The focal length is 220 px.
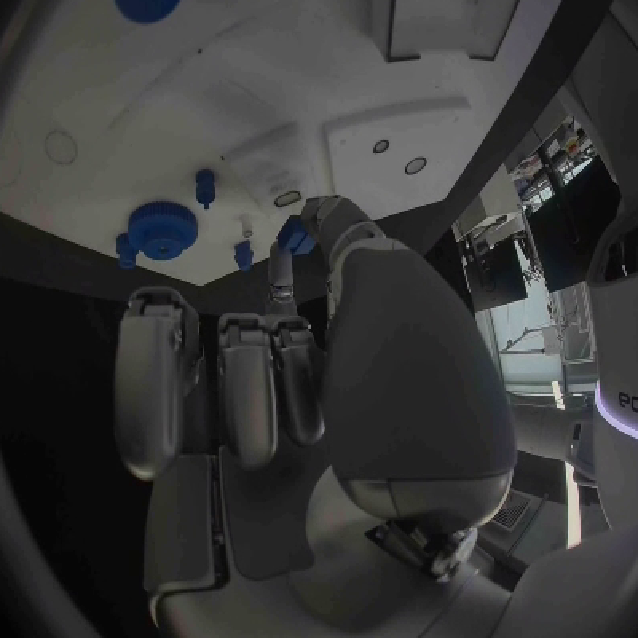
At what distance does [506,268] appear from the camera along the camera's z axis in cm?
110.6

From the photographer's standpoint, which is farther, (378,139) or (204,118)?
(378,139)

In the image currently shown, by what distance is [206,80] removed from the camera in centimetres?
6.9

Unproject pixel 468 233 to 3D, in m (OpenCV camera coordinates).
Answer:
(1.117, -0.492, 1.309)

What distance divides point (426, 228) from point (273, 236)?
287mm

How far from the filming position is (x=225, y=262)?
26.3cm

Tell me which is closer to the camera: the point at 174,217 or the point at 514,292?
the point at 174,217

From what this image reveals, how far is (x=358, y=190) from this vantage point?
18.7 centimetres

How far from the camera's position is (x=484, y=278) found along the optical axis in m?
1.283

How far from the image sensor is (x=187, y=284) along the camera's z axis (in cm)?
28.8

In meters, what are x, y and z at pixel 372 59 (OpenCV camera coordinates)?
(0.028, -0.111, 0.079)

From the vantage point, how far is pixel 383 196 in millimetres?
210

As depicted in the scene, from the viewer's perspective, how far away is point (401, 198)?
0.221m

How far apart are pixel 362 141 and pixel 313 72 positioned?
5.7cm

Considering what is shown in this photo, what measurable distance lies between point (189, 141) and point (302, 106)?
2.77 inches

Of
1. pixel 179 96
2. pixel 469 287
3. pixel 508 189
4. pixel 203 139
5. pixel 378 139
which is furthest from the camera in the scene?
pixel 469 287

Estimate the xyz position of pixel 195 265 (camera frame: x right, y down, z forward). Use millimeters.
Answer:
(-158, -51, 243)

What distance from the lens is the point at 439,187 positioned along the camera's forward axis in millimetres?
212

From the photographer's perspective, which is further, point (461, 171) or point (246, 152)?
point (461, 171)

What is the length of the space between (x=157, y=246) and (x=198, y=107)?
102 mm

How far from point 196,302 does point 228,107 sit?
35.0cm

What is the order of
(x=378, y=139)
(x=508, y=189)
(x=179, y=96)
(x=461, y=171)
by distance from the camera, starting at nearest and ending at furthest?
1. (x=179, y=96)
2. (x=378, y=139)
3. (x=461, y=171)
4. (x=508, y=189)

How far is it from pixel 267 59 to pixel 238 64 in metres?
0.014
